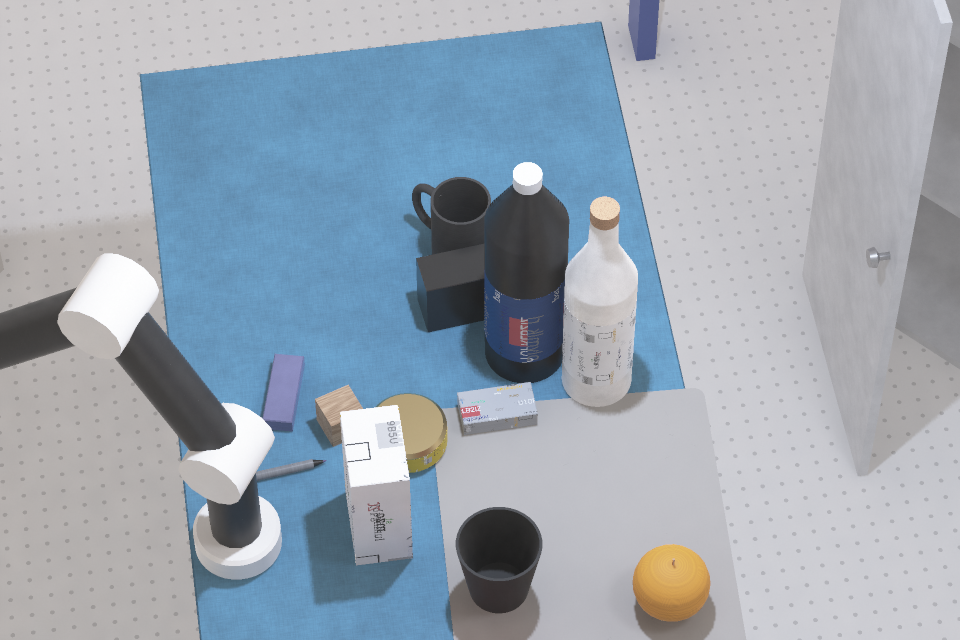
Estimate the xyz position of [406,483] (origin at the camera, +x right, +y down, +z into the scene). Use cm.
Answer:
(-7.4, 16.4, 299.7)

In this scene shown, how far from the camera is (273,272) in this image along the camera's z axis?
10.939ft

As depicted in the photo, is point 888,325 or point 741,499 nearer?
point 888,325

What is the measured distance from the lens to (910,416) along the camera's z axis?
426.2 cm

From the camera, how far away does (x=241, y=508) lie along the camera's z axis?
302.6 centimetres

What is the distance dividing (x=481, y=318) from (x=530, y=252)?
0.249m

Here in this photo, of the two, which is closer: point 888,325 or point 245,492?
point 245,492

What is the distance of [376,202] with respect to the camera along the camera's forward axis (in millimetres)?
3392

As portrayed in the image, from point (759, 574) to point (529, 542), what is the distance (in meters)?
1.112

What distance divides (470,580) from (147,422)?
4.338 feet

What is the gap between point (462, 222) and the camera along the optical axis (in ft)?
10.645

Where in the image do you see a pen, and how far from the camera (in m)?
(288,469), 3.171 m

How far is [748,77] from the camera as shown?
4632mm

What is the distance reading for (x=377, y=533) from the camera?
120.71 inches

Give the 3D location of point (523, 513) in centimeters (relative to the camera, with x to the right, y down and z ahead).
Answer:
(4.4, 19.7, 304.3)

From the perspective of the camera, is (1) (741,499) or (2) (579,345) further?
(1) (741,499)

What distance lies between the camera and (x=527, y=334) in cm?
317.0

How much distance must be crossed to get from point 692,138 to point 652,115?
0.246 feet
